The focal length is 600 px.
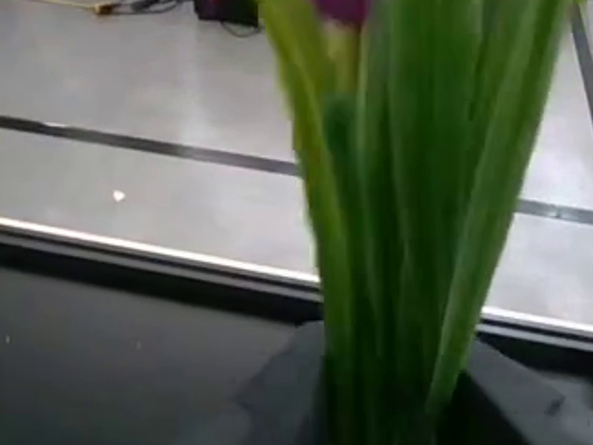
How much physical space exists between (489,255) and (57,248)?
1.539 feet

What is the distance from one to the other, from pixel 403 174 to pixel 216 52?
9.296 ft

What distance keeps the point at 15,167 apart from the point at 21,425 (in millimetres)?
1890

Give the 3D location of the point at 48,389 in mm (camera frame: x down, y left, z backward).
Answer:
(114, 168, -411)

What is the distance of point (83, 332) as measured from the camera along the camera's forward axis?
449mm

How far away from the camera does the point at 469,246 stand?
7.8cm

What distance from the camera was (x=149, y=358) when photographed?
43.2 centimetres

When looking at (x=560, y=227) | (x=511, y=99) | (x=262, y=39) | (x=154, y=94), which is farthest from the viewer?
(x=262, y=39)

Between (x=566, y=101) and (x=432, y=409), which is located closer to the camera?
(x=432, y=409)

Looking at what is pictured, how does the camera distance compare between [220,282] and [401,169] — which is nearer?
[401,169]

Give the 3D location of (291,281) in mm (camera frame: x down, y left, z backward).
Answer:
(47, 3, -474)

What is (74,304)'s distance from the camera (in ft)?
1.538

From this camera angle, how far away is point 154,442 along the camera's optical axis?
38.2 centimetres

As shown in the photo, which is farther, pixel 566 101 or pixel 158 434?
pixel 566 101

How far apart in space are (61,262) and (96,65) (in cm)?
237.9

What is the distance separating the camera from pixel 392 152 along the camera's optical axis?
0.076 metres

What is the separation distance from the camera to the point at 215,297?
0.474 metres

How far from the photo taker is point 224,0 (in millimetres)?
2929

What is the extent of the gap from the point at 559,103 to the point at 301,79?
2695 mm

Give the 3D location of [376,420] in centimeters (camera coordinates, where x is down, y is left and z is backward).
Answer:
(3.0, -1.2, -8.9)

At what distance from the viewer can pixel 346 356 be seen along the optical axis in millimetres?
87

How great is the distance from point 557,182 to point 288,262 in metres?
1.037

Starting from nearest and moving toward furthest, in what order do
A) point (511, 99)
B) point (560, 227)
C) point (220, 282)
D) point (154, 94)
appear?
point (511, 99) < point (220, 282) < point (560, 227) < point (154, 94)
